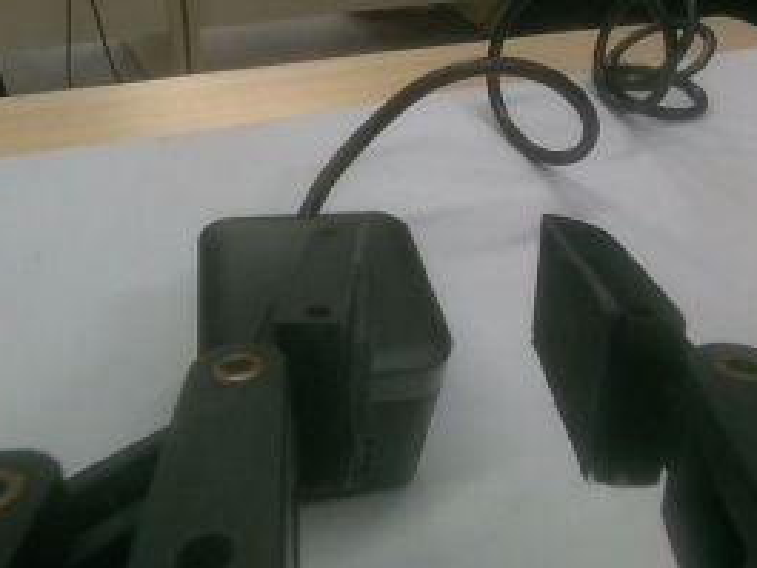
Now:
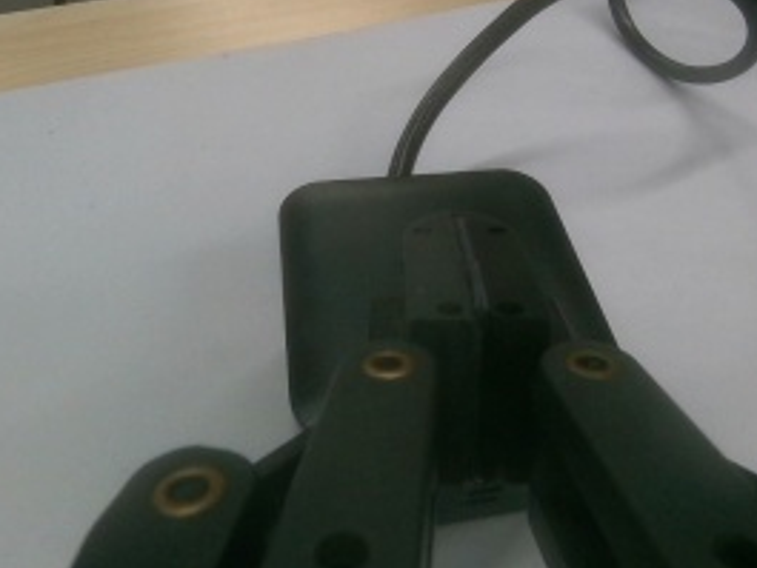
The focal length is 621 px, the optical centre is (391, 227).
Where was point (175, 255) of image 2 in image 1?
[110, 296]
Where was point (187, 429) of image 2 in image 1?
[112, 433]
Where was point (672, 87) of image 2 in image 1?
[541, 168]
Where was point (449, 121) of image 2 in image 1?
[354, 192]
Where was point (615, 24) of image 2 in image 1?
[496, 119]
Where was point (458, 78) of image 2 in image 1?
[352, 152]
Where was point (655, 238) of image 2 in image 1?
[519, 283]
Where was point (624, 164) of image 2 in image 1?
[497, 227]
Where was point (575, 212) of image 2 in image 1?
[454, 263]
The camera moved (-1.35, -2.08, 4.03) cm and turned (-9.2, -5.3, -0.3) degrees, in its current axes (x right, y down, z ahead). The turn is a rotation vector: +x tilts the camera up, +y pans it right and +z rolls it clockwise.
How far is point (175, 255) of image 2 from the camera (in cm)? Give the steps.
In image 1: (110, 296)
Lens distortion: small
Without the rotation = (110, 296) rotated by (9.2, 5.3, 0.3) degrees = (178, 194)
Shift in y = 194 - 255 = -61 px
Pixels from centre = 194 - 227 = -33 px
Depth = (focal length · move down - pixels from centre · move ahead) / shift = (621 · (-2.08) - (-33) · 4.03) / (-61) = (-1291.68 - (-132.99)) / (-61) = -1158.69 / (-61) = 19.0 cm
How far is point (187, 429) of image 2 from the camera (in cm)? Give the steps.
In image 1: (112, 433)
Lens distortion: small
Without the rotation = (112, 433) rotated by (9.2, 5.3, 0.3) degrees = (187, 321)
Shift in y = 321 - 429 = -108 px
Pixels from centre = 321 - 227 = 94 px
Depth = (focal length · move down - pixels from centre · move ahead) / shift = (621 · (-2.08) - 94 · 4.03) / (-108) = (-1291.68 - 378.82) / (-108) = -1670.5 / (-108) = 15.5 cm
